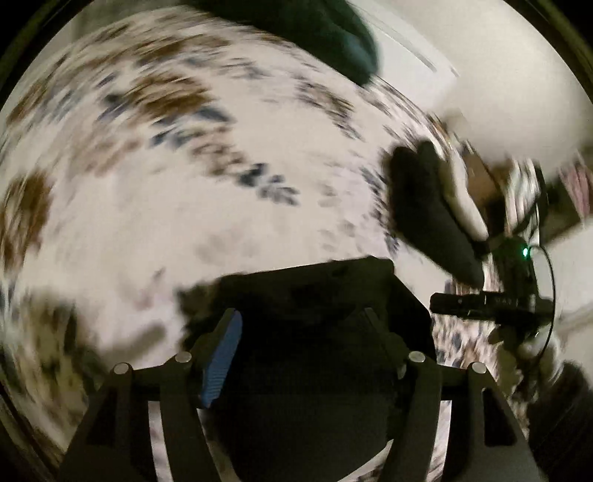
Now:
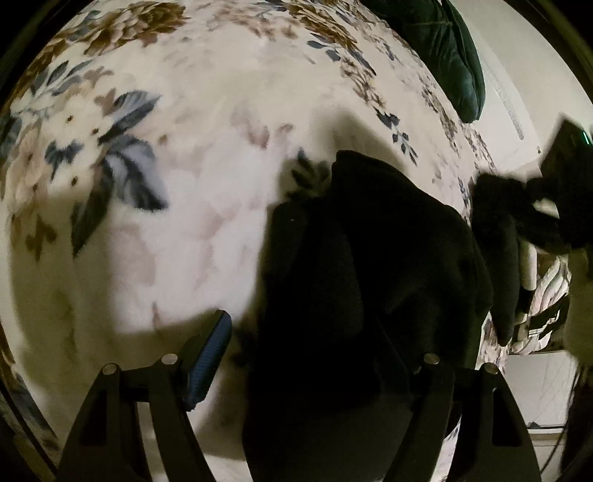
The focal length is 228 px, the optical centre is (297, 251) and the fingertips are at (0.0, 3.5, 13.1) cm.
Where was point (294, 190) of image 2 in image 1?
[187, 322]
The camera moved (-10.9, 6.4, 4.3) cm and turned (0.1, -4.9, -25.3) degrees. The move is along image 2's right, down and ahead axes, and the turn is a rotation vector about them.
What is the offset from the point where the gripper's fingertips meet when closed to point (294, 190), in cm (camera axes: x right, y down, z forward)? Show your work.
Match in image 1: (187, 322)
Lens distortion: too large to triangulate
Depth by eye: about 15.5 cm
Right of the camera = (x - centre x) * depth / focal length = (294 - 297) * 15.5 / 228 = -0.2 cm
Down from the camera = (y - centre y) * depth / focal length = (190 - 251) * 15.5 / 228 = -4.1 cm
From the fingertips = (right, down, depth) - fingertips = (-0.2, -4.1, 15.5) - (0.0, 3.5, 13.1) = (-0.2, -7.6, 2.4) cm
Between the fingers? no
